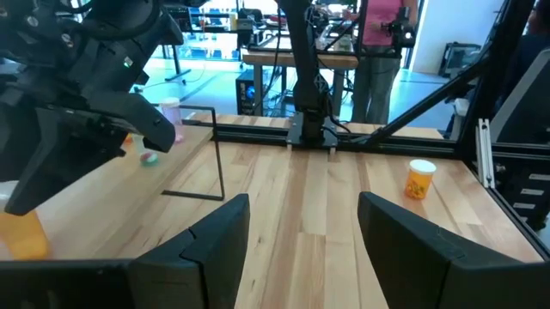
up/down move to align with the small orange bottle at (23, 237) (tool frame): 79mm down
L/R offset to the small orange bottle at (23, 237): 212mm left
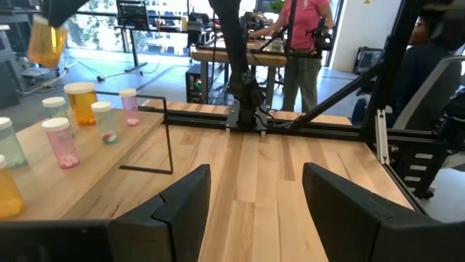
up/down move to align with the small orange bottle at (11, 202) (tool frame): 87mm down
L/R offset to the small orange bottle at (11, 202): 229mm left
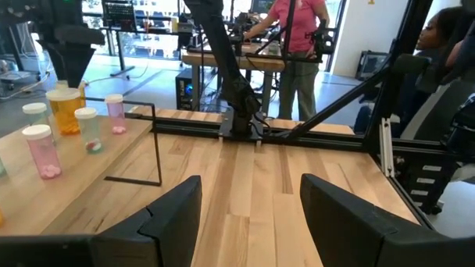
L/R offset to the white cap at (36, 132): 225mm left
